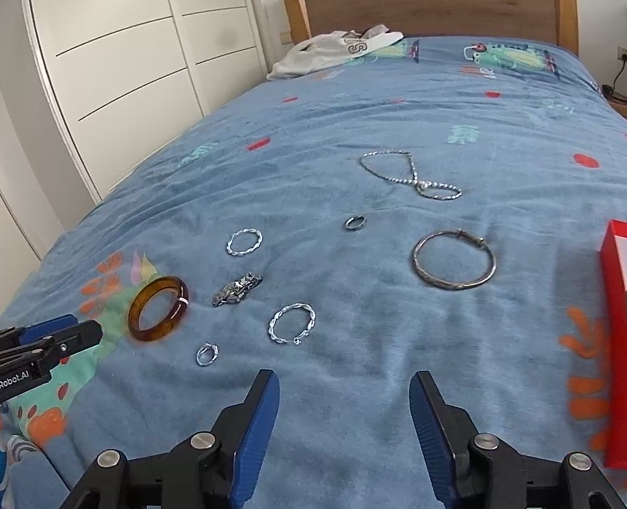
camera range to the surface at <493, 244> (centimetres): 25.4
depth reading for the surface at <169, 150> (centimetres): 80.3
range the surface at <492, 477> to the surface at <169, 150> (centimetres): 92.9
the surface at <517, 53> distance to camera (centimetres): 92.1
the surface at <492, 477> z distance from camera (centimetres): 5.3
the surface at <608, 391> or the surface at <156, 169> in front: surface at <608, 391>
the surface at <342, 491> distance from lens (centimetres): 14.5
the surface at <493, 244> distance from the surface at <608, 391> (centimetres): 15.7
